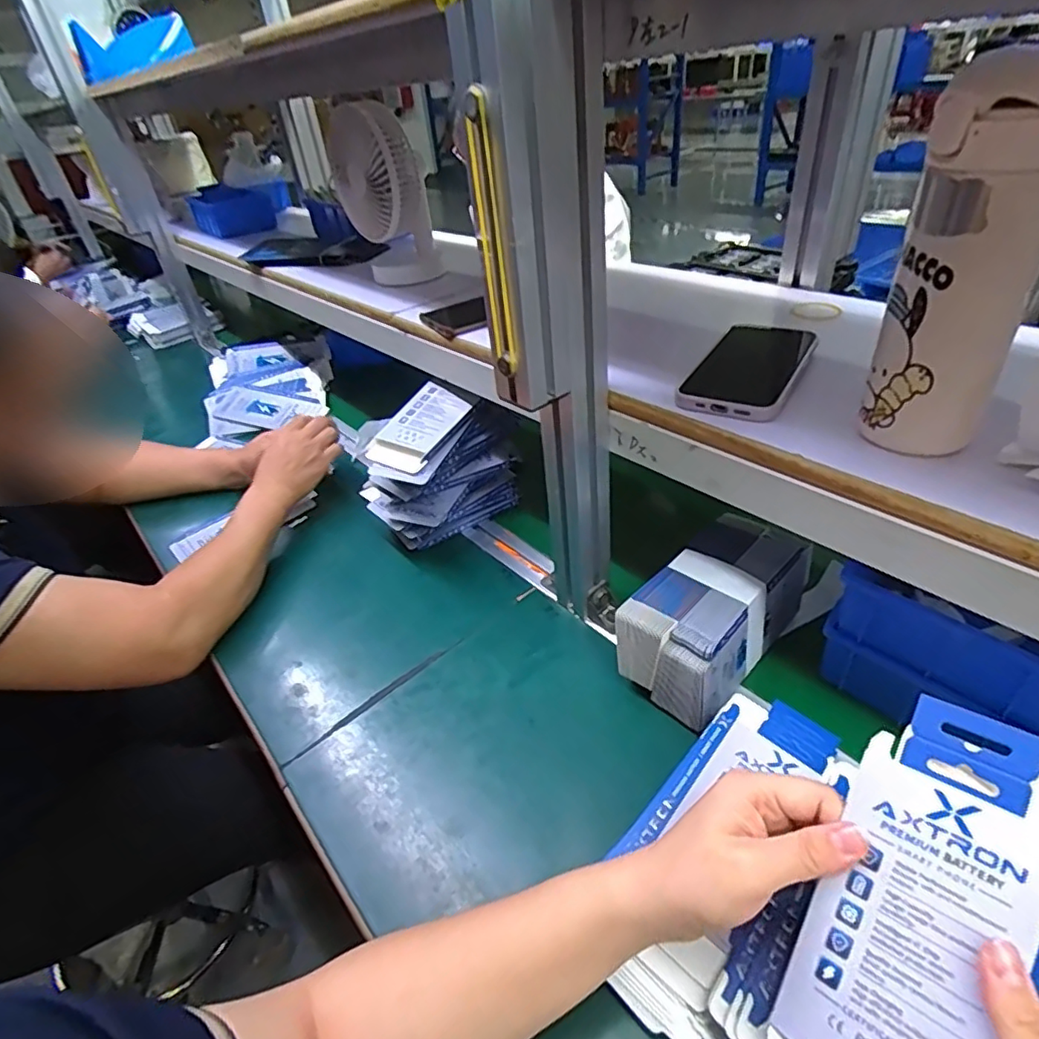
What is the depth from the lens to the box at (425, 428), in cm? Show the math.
Edge pixels: (449, 391), (386, 467)
Real span across the view ≈ 11.0 cm
Apparent span = √((449 - 386)² + (467 - 391)²) = 99 px
Focal length ≈ 590 px
Depth = focal length × real span / apparent span = 590 × 11.0 / 99 = 65.6 cm
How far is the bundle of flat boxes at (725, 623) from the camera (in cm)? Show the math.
Edge pixels: (797, 537), (657, 706)
Real span across the view ≈ 19.8 cm
Apparent span = √((797 - 657)² + (706 - 537)²) = 219 px
Depth = focal length × real span / apparent span = 590 × 19.8 / 219 = 53.3 cm
